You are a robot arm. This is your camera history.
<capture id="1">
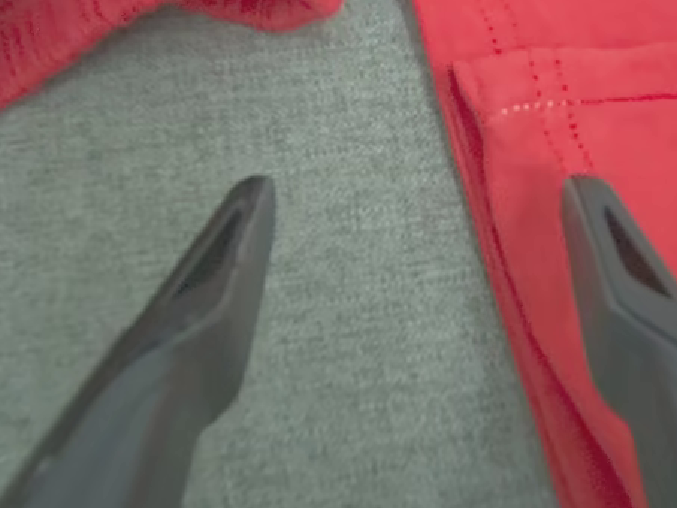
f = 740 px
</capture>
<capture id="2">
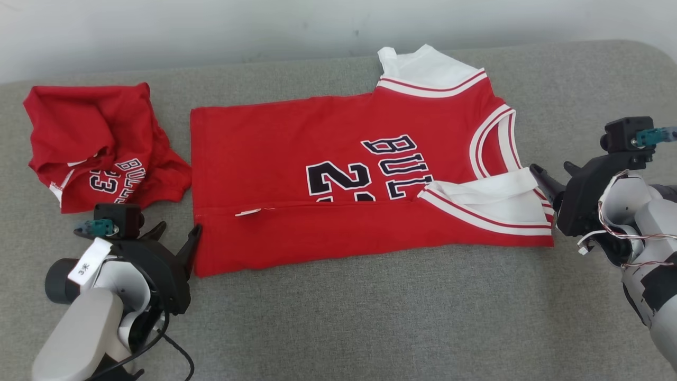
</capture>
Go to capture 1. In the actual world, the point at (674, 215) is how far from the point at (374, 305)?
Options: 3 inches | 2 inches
2 inches
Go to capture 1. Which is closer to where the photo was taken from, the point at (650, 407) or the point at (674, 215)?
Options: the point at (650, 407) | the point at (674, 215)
the point at (650, 407)
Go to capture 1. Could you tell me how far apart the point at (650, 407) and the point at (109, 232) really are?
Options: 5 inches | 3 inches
3 inches
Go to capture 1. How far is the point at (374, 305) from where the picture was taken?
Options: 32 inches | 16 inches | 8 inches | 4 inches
4 inches
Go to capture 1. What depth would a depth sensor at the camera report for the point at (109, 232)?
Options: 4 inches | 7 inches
4 inches
